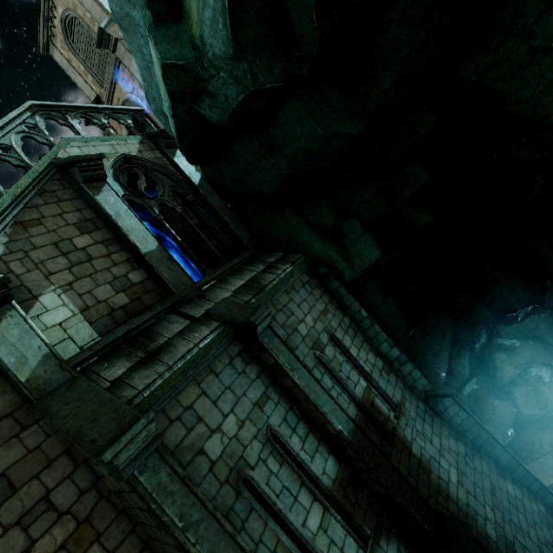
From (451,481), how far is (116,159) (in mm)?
13204

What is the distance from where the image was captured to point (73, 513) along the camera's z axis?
4201 millimetres

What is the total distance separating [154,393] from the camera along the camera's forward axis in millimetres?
4579

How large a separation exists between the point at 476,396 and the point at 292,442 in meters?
14.1

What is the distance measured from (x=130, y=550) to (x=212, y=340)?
3421 mm

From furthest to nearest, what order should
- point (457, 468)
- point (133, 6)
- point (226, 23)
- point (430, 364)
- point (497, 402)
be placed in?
point (497, 402) > point (430, 364) > point (457, 468) > point (133, 6) > point (226, 23)

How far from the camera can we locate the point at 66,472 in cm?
438

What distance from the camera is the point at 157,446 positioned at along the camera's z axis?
12.8 ft

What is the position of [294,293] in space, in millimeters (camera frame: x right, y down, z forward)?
(532, 512, 8287)

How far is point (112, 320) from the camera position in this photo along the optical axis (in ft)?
19.5

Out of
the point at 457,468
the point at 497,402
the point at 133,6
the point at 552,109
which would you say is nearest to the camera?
the point at 133,6

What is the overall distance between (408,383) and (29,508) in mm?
9440

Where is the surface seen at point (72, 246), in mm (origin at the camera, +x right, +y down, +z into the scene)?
(-4591, -670, 6269)

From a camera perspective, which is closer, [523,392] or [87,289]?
[87,289]

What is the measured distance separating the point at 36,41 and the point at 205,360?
890 inches

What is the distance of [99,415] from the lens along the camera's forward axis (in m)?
4.07

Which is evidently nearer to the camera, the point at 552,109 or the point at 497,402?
the point at 552,109

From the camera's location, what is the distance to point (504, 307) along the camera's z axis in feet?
48.8

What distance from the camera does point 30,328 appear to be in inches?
186

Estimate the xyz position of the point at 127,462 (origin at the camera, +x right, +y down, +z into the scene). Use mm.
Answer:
(-1871, 2333, 3483)

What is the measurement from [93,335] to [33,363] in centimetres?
114

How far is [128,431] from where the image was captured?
3578 mm

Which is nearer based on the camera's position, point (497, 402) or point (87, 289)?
point (87, 289)
